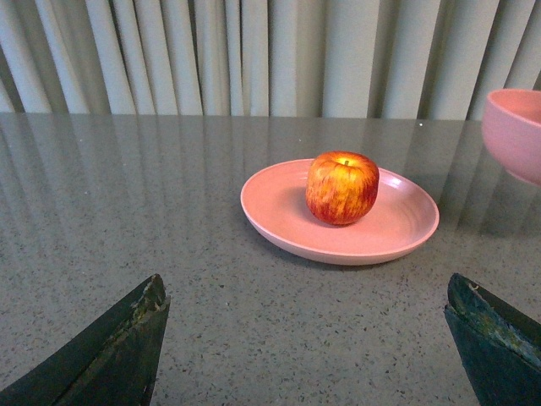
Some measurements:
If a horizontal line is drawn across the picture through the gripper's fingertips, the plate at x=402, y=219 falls above it.
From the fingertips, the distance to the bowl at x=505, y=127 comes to 25.1 cm.
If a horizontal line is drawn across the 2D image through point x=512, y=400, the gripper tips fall above it.
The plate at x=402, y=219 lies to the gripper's right.
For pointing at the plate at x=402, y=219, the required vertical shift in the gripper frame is down.
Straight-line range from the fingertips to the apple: 20.8 cm.
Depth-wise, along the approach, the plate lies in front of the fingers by 21.3 cm.
